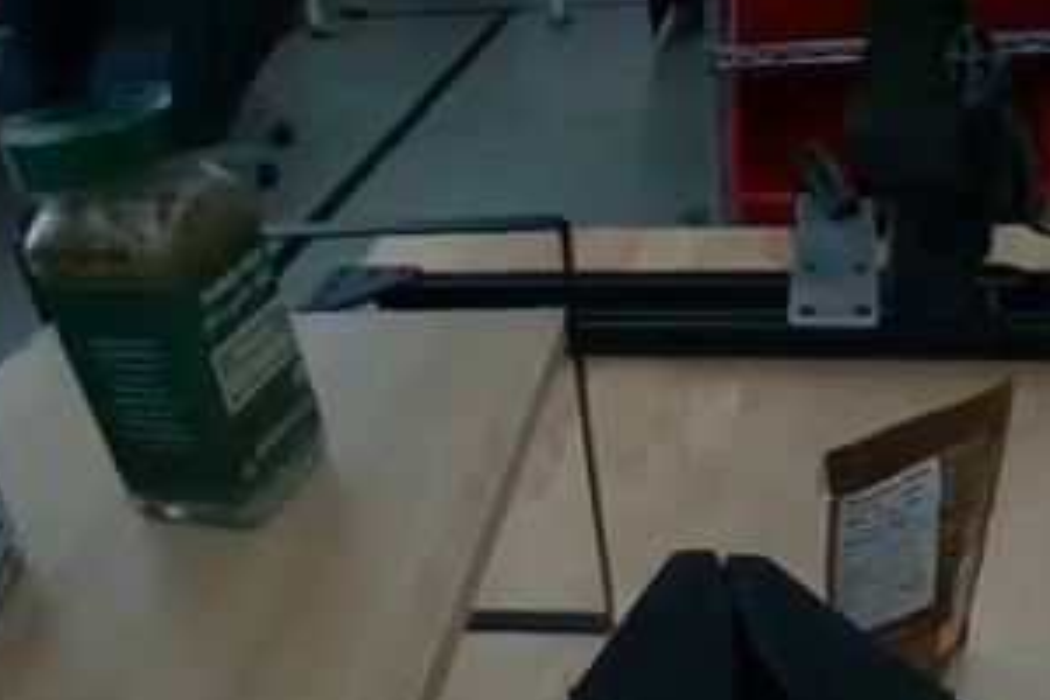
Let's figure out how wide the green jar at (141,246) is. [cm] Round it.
5 centimetres wide.
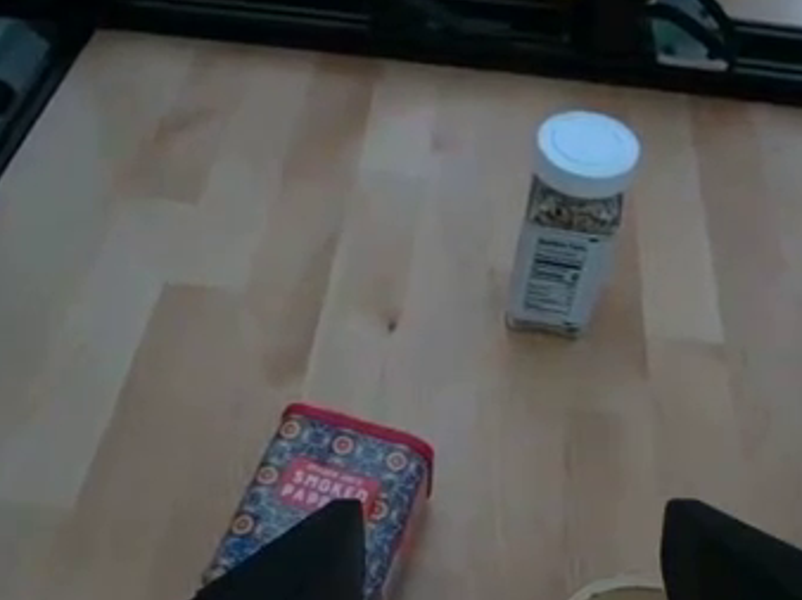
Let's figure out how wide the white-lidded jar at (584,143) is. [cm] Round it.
4 centimetres wide.
